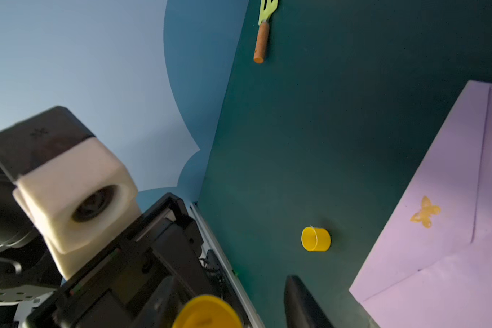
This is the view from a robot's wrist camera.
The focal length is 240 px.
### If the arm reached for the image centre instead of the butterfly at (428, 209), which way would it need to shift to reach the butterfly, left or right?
right

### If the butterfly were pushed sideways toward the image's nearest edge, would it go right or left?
right

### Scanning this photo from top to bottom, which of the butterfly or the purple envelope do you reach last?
the purple envelope

